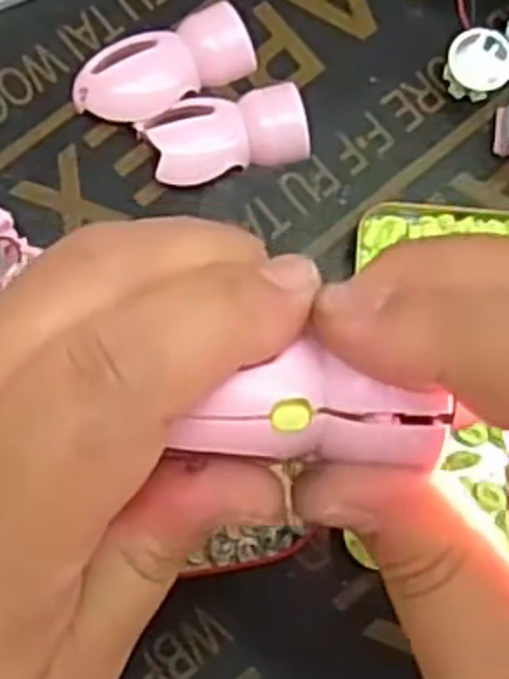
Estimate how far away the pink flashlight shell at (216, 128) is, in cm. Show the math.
Opposite edges: (142, 136), (302, 98)
Physical span ≈ 6.0 cm
Span in the image = √((302 - 142)² + (136 - 98)²) = 164 px
Focal length ≈ 1010 px
Depth = focal length × physical span / span in the image = 1010 × 6.0 / 164 = 37.0 cm
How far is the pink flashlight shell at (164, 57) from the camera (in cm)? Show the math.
Opposite edges: (75, 108), (247, 29)
Physical span ≈ 7.0 cm
Span in the image = √((247 - 75)² + (108 - 29)²) = 189 px
Depth = focal length × physical span / span in the image = 1010 × 7.0 / 189 = 37.4 cm
